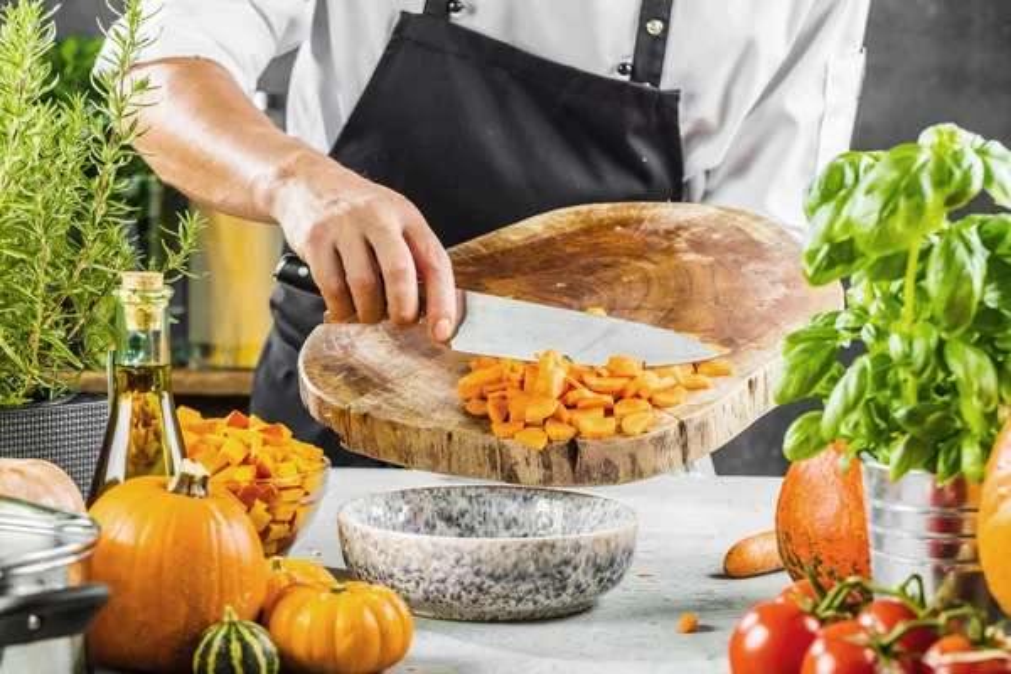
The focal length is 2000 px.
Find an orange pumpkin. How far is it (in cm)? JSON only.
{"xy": [823, 519], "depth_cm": 130.8}
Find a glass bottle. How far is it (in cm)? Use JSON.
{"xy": [140, 388], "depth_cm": 130.2}
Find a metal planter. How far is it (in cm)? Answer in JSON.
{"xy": [925, 534], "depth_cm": 114.2}
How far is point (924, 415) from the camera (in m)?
1.124
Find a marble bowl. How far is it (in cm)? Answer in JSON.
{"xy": [489, 550], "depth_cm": 130.2}
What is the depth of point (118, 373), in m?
1.298
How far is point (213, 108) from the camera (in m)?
1.823
